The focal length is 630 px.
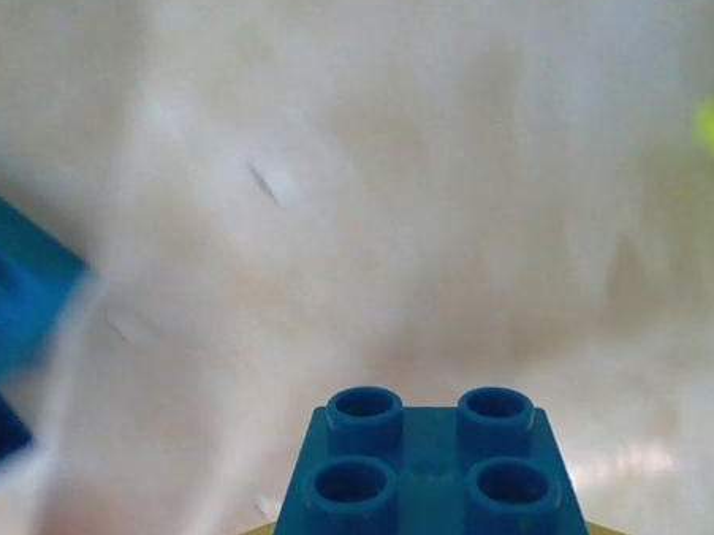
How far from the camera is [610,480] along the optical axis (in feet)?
0.431

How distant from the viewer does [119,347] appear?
154mm

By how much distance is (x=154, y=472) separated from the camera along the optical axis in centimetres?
15.7

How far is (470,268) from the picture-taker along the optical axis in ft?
0.437

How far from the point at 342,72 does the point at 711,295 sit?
90mm

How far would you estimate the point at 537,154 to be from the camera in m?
0.128

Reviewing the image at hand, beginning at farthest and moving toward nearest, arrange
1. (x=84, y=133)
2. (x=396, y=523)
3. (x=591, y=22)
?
(x=84, y=133) > (x=591, y=22) > (x=396, y=523)

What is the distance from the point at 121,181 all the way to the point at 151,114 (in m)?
0.017

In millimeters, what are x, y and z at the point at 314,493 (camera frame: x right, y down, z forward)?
(-4, 23, 61)

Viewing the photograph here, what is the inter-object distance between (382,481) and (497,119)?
0.087m

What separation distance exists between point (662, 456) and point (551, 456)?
0.072 metres

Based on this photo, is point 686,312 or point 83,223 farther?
point 83,223

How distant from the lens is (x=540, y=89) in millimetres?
126

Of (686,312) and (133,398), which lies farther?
(133,398)

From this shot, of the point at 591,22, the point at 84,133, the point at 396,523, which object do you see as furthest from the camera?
the point at 84,133

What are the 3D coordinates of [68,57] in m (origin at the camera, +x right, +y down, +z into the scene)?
(-0.064, -0.046, 0.148)

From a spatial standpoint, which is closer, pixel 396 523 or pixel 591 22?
pixel 396 523

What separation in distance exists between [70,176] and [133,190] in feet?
0.052

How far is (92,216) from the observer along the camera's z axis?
15.2 centimetres

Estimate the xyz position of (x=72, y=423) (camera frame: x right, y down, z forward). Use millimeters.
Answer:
(-71, 39, 160)

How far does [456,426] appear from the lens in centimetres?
8.1

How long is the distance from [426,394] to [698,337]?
60 mm

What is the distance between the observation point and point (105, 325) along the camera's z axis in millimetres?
155
